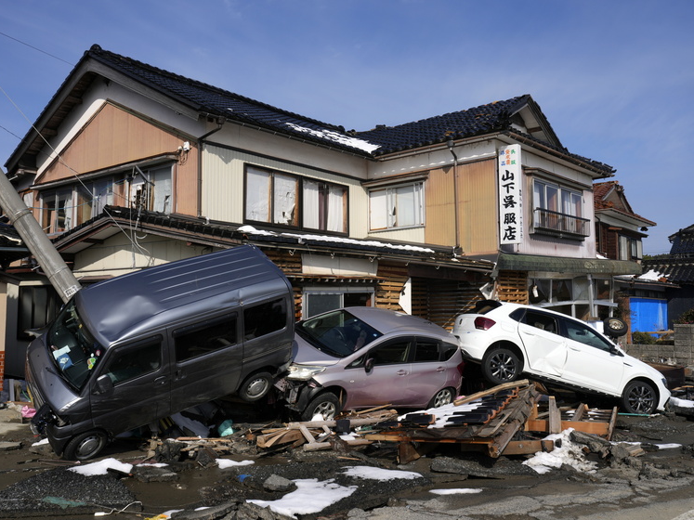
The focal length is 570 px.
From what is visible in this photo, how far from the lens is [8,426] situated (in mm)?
8985

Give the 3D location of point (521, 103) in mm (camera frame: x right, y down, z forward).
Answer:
(5234, -4695, 17316)

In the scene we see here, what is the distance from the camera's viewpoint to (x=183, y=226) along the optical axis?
10486mm

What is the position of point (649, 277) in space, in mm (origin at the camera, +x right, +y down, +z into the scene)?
(15969, 907, 30621)

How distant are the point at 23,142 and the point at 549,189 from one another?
1557 cm

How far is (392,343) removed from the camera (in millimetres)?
9669

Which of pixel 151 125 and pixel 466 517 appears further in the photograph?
pixel 151 125

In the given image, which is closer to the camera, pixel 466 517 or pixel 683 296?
pixel 466 517

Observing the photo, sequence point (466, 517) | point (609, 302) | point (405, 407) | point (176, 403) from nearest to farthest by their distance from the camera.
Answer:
point (466, 517) < point (176, 403) < point (405, 407) < point (609, 302)

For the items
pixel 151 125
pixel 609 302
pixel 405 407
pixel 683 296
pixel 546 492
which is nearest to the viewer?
pixel 546 492

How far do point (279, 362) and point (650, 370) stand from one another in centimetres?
782

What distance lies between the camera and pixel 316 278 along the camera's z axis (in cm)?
1164

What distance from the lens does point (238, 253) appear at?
915 cm

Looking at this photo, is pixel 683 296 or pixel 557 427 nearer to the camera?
pixel 557 427

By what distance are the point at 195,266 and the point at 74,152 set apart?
32.2ft

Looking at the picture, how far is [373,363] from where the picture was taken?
30.6 feet

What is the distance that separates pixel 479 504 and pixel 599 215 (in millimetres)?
23317

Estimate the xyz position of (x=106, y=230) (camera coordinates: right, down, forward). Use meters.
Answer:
(-5.05, -0.61, 11.91)

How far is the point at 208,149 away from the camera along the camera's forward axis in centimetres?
1298

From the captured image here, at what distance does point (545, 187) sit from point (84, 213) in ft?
43.5

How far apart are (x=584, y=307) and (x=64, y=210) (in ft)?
54.1

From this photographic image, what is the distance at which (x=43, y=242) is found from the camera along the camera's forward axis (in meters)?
9.75

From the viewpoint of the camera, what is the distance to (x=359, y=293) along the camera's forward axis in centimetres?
1303
